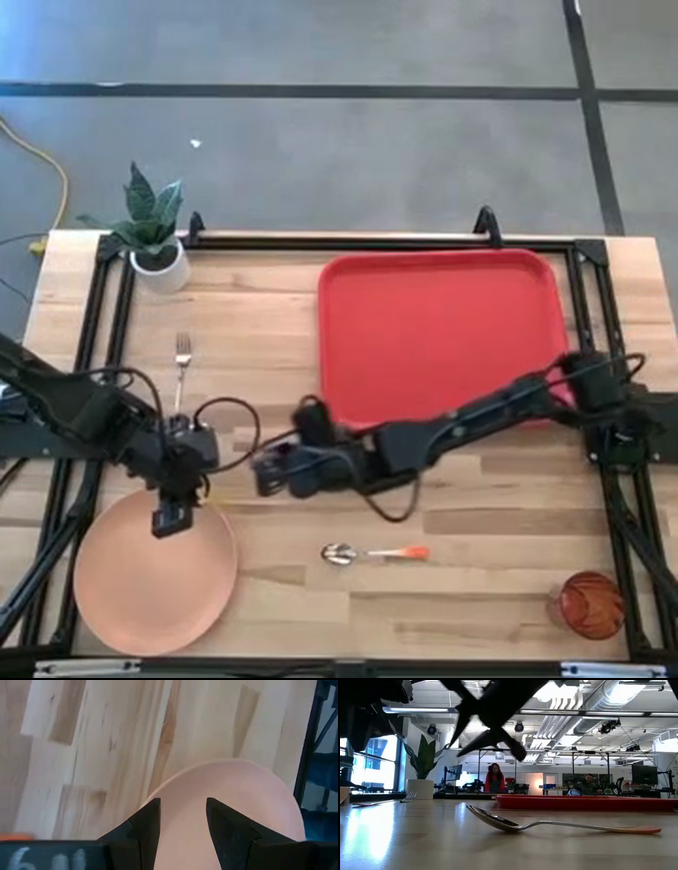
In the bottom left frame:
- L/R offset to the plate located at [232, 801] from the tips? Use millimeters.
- right 76 mm
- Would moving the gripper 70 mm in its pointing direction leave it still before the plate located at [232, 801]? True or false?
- true
